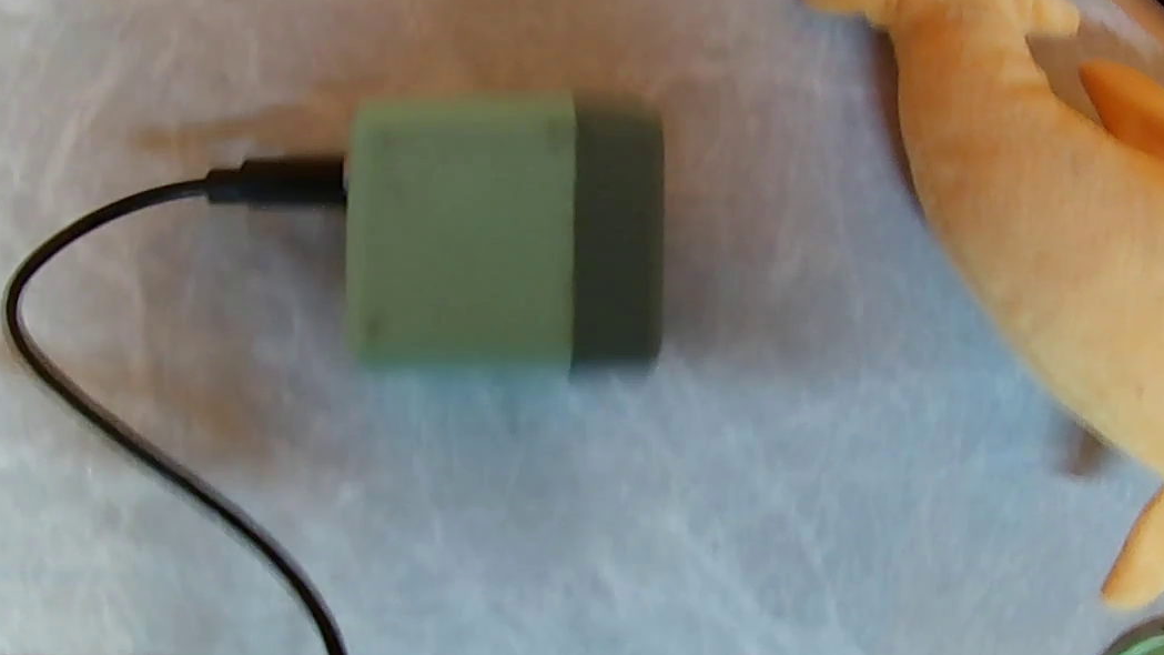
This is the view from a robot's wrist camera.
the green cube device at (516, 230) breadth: 4.5 cm
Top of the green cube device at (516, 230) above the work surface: 3.0 cm
